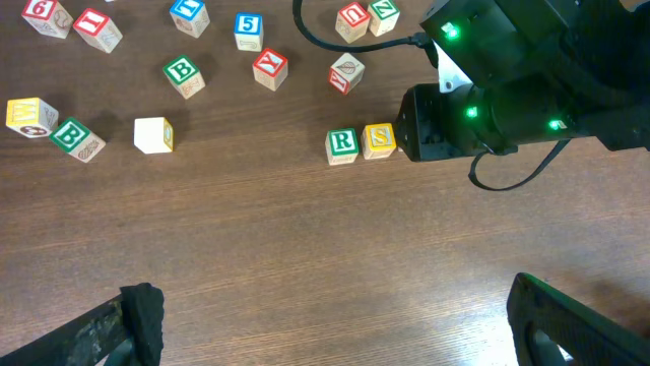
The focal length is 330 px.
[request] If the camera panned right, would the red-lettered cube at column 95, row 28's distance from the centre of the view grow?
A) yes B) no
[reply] A) yes
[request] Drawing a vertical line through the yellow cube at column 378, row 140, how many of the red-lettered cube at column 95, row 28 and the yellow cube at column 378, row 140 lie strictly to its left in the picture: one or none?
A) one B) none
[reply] A) one
